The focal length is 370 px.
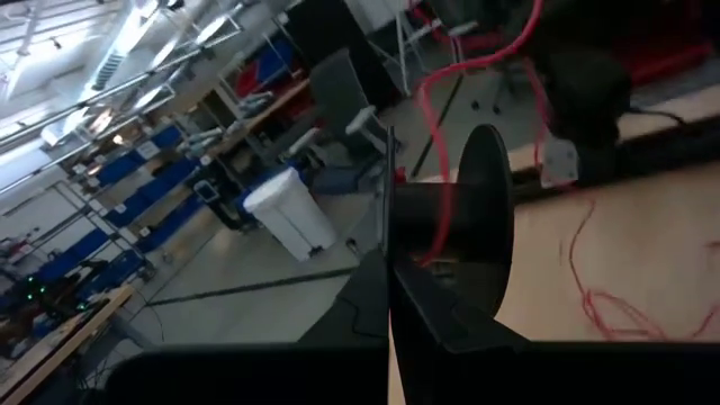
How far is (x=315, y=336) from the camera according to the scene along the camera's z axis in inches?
2.31

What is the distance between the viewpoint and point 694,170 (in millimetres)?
442

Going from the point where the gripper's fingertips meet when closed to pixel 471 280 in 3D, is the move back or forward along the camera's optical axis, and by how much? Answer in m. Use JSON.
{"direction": "forward", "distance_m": 0.024}

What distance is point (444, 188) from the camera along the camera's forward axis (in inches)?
5.47

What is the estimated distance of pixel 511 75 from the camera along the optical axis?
2.918 m

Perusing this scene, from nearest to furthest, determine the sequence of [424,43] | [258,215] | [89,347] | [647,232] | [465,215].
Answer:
[465,215]
[647,232]
[89,347]
[258,215]
[424,43]

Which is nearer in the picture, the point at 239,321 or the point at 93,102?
the point at 239,321

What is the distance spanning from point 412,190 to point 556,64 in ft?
1.399

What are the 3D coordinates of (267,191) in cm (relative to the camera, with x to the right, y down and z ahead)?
(-67.4, -9.8, 258.2)

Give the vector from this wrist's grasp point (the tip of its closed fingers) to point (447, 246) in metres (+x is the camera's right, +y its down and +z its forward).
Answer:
(0.021, -0.004, 0.024)

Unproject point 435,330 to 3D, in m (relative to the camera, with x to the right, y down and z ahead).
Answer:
(0.013, 0.022, 0.065)

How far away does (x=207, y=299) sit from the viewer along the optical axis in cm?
325.9

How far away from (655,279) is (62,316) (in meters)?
2.732

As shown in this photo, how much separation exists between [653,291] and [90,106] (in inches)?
243.23

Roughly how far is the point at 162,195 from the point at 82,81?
1.884 meters

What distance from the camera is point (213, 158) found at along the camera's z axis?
142.88 inches

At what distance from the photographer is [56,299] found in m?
2.127

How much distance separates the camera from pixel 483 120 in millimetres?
2889

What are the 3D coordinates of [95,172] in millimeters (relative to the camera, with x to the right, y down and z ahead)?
(-3409, -420, 4595)

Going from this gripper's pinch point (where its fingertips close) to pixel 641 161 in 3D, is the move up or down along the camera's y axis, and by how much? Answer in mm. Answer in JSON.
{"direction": "up", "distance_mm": 77}

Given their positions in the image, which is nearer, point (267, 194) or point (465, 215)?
point (465, 215)

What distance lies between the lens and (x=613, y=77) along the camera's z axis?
1.441ft

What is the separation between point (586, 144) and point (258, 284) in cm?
276.1

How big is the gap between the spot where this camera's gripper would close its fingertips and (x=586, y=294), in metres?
0.379

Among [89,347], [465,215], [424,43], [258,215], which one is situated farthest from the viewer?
[424,43]

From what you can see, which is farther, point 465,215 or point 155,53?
point 155,53

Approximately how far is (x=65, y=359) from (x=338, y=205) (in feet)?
6.882
